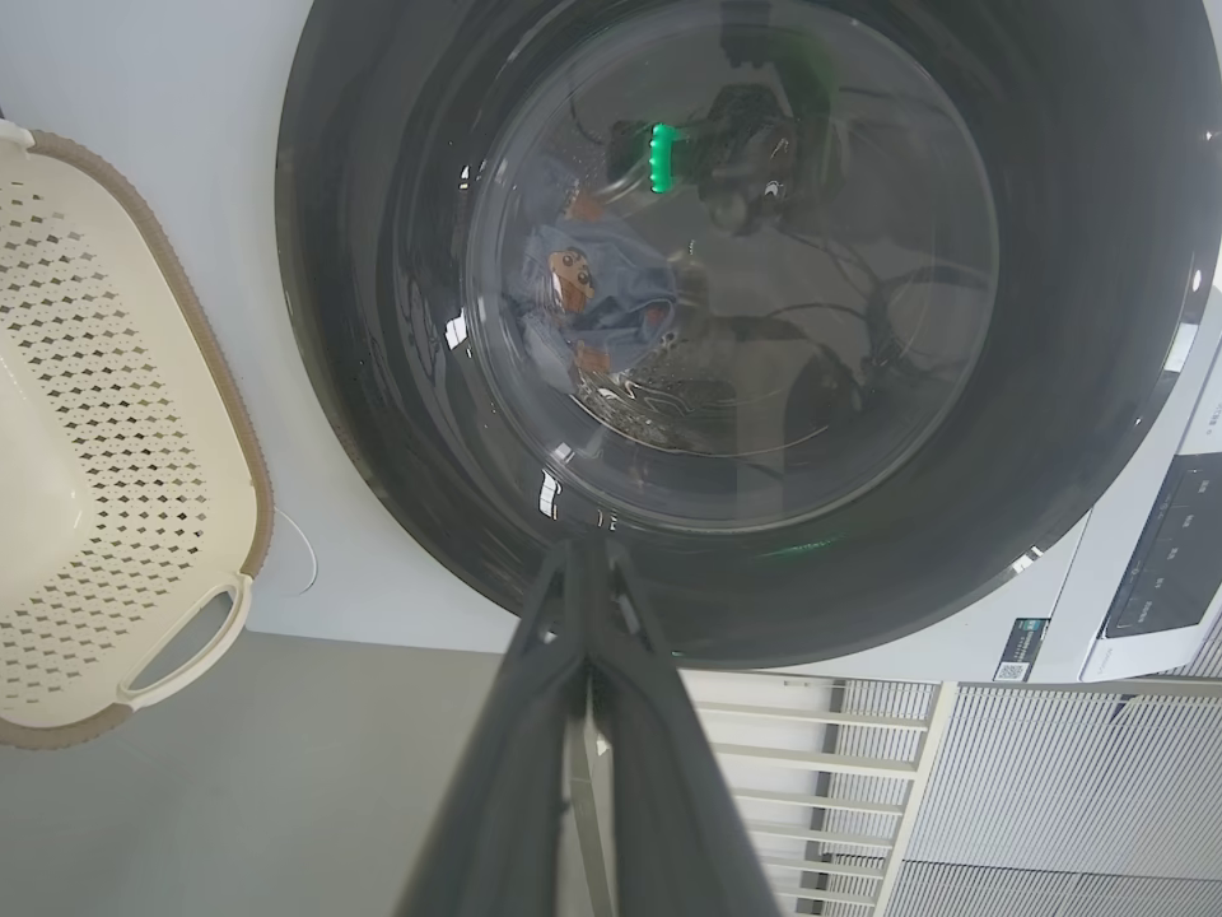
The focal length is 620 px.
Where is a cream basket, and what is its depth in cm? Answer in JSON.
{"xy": [29, 492], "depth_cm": 39.2}
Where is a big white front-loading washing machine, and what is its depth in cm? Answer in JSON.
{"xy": [952, 501], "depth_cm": 33.3}
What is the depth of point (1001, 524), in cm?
32.5
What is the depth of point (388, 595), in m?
0.49
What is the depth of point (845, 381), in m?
0.34
